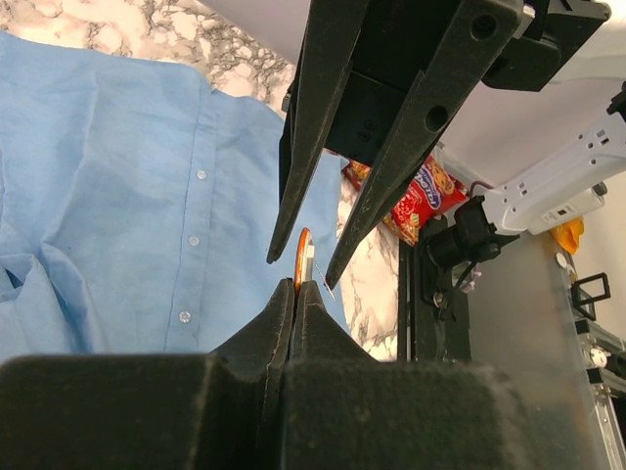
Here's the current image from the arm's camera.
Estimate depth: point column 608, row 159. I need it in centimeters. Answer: 40.5 cm
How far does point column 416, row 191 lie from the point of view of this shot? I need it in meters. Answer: 0.619 m
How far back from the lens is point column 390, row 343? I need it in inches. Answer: 21.1 in
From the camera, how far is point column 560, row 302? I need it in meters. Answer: 0.875 m
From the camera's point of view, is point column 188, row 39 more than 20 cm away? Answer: Yes
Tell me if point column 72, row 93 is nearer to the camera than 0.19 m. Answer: No
